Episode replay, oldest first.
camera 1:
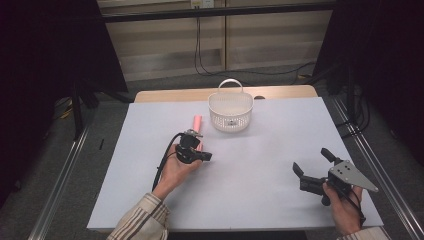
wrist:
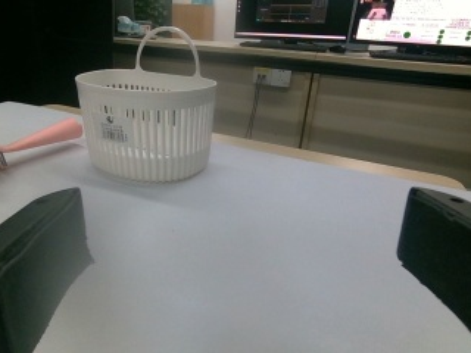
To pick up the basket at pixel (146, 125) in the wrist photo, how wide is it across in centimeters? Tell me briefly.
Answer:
roughly 14.3 cm
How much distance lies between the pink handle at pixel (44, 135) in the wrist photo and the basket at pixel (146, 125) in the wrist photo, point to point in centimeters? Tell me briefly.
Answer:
The distance is about 15.9 cm.
